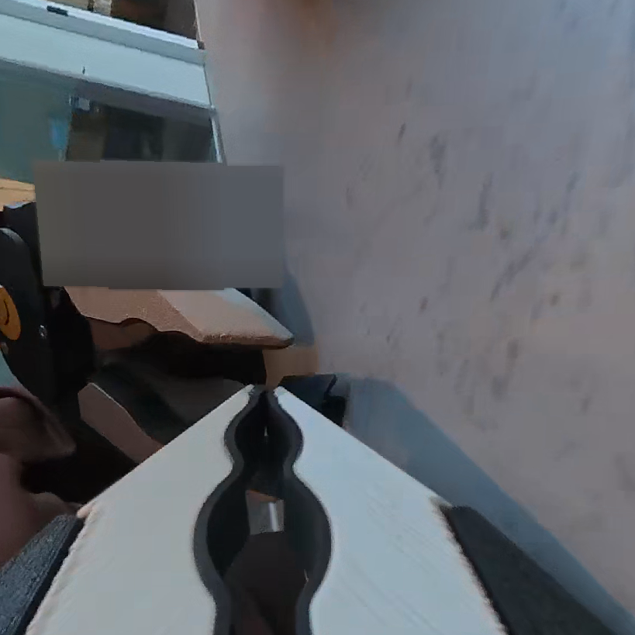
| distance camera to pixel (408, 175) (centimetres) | 15.3 |
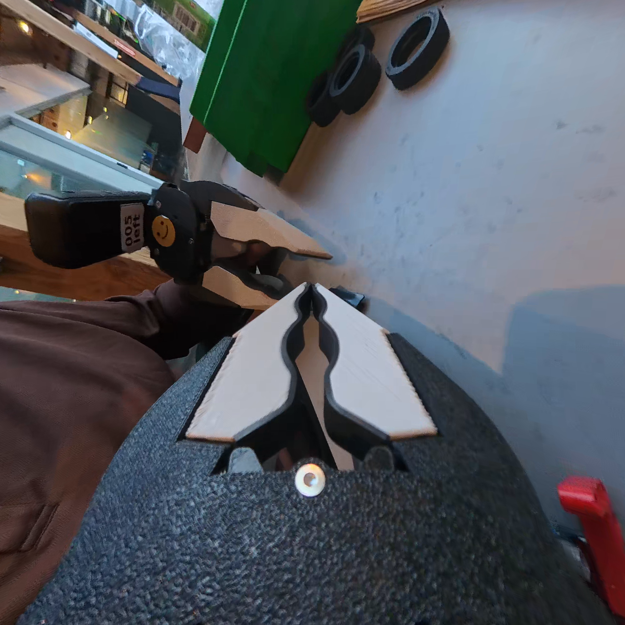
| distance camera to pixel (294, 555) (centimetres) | 4.2 |
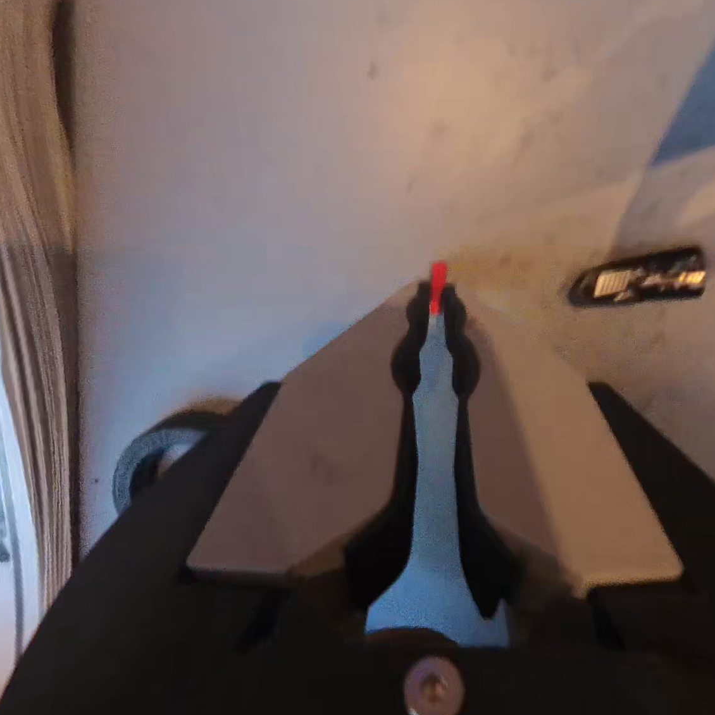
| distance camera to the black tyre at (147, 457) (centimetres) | 16.3 |
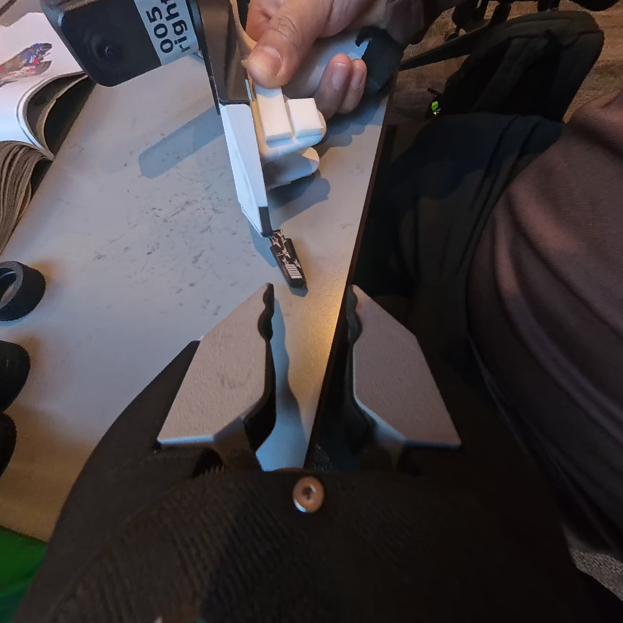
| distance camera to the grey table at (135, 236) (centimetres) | 19.8 |
